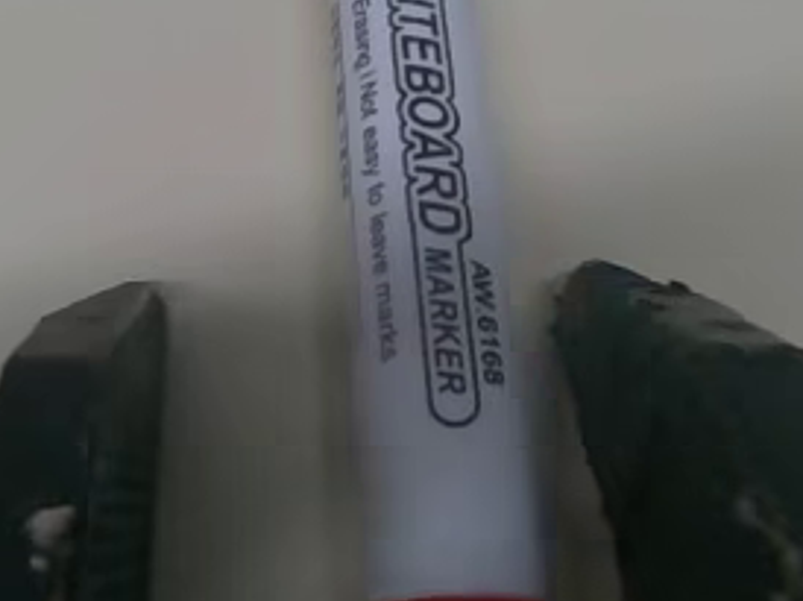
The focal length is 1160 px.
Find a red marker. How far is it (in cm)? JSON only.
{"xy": [446, 473], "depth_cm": 8.9}
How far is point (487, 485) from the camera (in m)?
0.089
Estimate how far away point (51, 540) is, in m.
0.067
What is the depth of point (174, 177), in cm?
11.4
